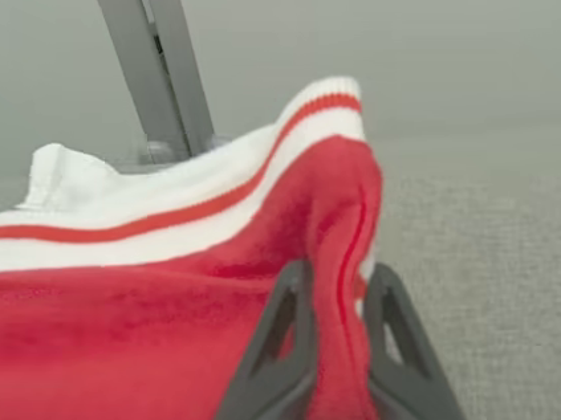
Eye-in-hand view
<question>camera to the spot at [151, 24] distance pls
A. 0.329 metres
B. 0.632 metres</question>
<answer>B. 0.632 metres</answer>
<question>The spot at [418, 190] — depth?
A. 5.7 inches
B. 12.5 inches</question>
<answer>B. 12.5 inches</answer>
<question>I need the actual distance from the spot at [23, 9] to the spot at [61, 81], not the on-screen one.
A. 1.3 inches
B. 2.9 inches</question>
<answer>B. 2.9 inches</answer>
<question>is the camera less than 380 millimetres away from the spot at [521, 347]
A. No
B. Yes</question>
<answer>B. Yes</answer>
